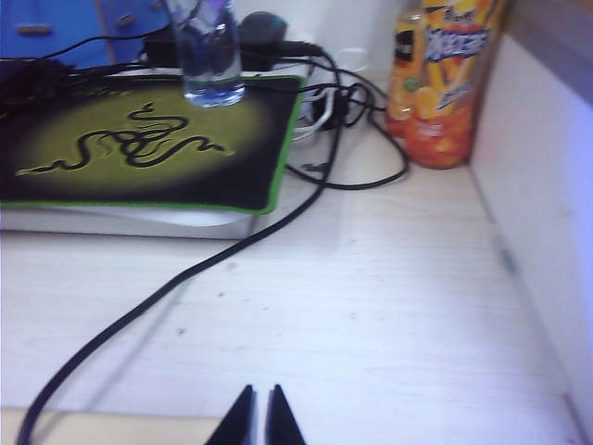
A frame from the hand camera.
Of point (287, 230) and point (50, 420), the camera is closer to point (50, 420).
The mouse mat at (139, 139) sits 36 centimeters from the camera.
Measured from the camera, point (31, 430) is 22 centimeters away.
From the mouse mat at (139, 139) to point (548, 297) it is 33 centimeters.
